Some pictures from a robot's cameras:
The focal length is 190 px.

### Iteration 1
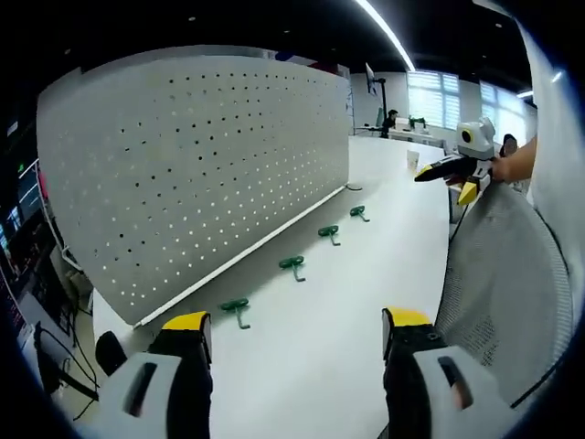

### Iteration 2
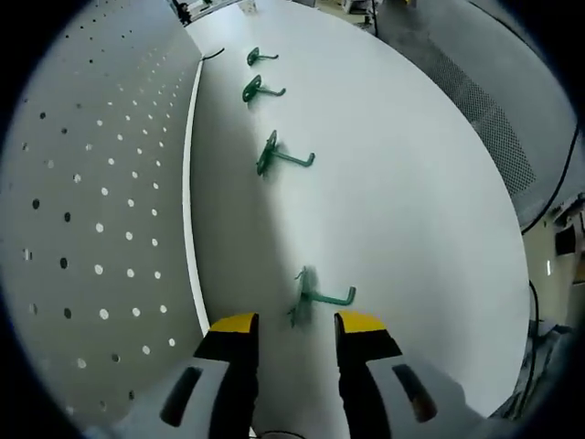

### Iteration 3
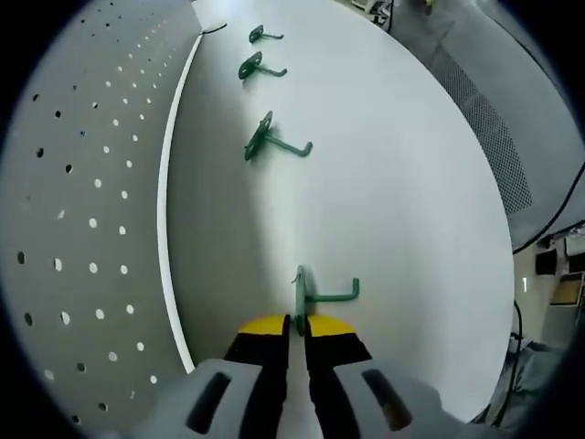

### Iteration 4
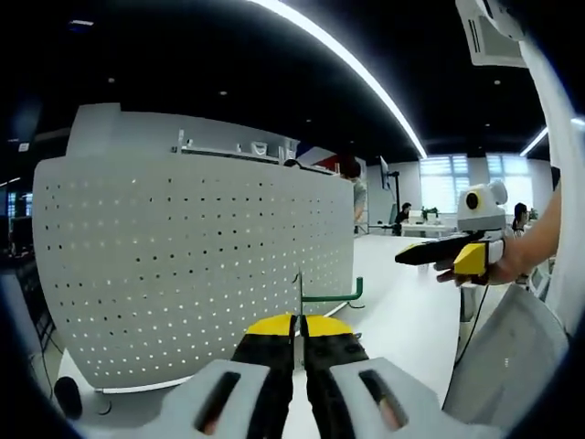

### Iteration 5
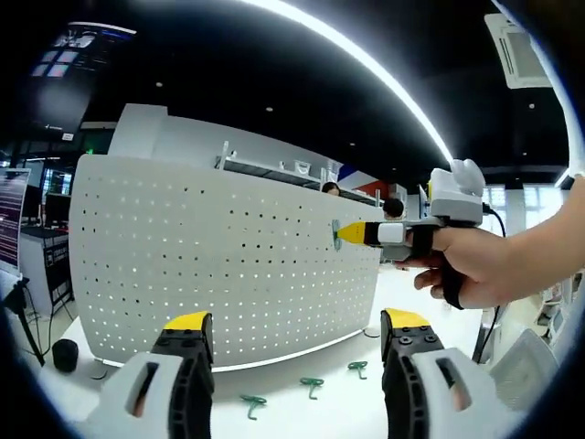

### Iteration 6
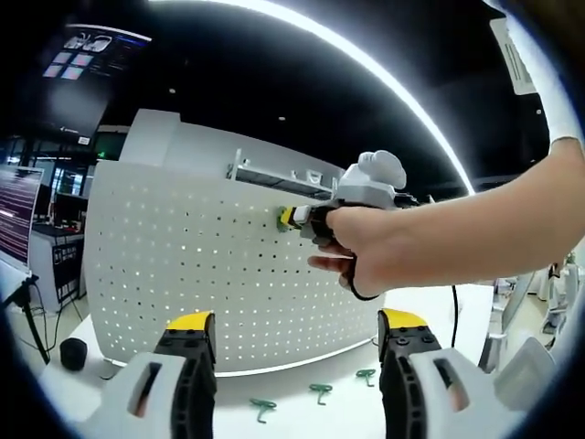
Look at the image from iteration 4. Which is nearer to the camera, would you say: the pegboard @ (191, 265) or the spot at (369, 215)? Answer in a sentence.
The pegboard @ (191, 265) sits closer.

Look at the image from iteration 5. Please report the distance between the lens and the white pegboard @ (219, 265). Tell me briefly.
28.5 centimetres, roughly.

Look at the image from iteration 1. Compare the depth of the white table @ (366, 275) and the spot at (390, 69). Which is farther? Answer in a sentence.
The spot at (390, 69), it's more distant.

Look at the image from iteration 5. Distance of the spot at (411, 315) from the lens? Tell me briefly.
Somewhere near 9.4 centimetres.

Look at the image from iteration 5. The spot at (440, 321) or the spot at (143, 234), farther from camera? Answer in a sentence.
It would be the spot at (440, 321).

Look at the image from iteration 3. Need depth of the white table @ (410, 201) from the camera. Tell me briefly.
13.2 centimetres, roughly.

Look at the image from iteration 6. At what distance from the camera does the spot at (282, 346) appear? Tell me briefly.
Estimated at 33.9 centimetres.

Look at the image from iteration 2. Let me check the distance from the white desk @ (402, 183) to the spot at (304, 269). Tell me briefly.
Just about 11.0 centimetres.

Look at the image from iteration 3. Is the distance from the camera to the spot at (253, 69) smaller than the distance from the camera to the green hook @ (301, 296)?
No.

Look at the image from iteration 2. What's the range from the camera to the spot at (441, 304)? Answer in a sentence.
That's 11.6 centimetres.

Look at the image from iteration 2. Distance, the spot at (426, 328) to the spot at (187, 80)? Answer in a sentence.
I get 44.6 centimetres.

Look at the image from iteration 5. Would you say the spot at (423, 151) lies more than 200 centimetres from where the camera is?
Yes.

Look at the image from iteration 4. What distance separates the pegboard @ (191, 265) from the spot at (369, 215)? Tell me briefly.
Roughly 559.7 centimetres in a straight line.

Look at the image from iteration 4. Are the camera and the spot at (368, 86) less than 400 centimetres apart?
Yes.

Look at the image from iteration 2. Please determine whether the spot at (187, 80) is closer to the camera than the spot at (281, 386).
No.

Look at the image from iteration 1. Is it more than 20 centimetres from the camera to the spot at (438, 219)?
Yes.

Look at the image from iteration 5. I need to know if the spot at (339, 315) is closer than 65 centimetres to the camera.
Yes.

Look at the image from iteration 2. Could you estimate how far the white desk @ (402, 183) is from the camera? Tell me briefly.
14.6 centimetres or so.

